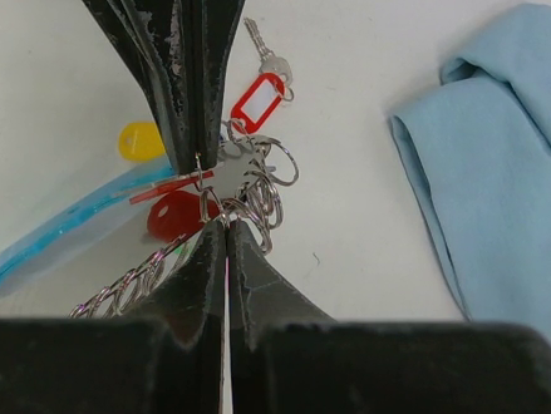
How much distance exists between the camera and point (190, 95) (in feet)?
0.42

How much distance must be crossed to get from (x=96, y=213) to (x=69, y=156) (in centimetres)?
3.4

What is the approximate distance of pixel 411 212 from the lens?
390 millimetres

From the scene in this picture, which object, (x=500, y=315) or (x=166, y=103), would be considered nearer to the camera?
(x=166, y=103)

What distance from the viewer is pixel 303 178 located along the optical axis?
33.6 centimetres

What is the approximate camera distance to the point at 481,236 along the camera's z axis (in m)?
0.40

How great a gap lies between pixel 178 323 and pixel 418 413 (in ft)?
0.16

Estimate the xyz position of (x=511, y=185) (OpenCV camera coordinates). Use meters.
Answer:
(0.180, -0.017, 0.389)

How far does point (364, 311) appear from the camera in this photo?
361 millimetres

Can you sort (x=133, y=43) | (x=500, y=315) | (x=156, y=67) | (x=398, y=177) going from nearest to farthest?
1. (x=156, y=67)
2. (x=133, y=43)
3. (x=398, y=177)
4. (x=500, y=315)

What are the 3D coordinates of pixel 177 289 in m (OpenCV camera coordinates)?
(-0.018, 0.015, 0.092)

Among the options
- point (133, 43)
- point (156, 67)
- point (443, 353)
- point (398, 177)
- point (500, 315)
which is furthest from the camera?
point (500, 315)

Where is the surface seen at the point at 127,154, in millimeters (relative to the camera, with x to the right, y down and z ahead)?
(-84, -30, 271)

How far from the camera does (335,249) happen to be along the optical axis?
0.35 meters

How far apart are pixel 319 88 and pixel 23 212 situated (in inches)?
8.30

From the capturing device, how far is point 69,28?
0.26m

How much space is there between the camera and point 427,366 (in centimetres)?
3.4

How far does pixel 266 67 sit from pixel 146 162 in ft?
0.35

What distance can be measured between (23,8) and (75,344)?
10.55 inches

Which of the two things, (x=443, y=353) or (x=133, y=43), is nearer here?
(x=443, y=353)

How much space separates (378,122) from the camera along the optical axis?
37.6cm

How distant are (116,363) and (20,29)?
0.27 metres
